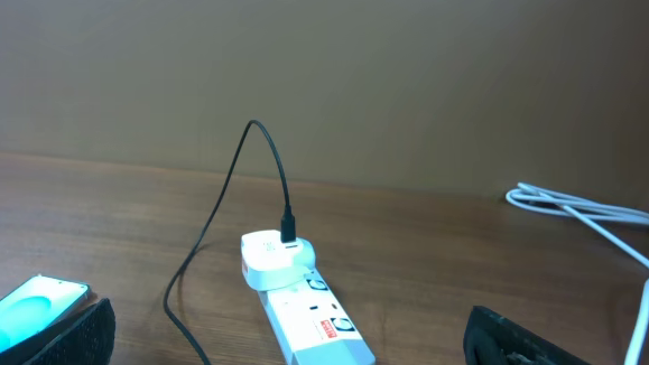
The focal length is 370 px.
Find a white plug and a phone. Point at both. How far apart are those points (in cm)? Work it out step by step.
White plug: pixel (277, 263), depth ≈ 34.0 cm
Phone: pixel (38, 303), depth ≈ 33.4 cm
Offset across the image ≈ 22.5 cm
Depth offset = 34.0 - 33.4 = 0.6 cm
Straight-line distance = sqrt(offset across the image^2 + depth offset^2) = sqrt(22.5^2 + 0.6^2) = 22.5 cm
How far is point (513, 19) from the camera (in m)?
0.509
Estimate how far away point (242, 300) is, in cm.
36.8
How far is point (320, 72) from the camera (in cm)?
57.1
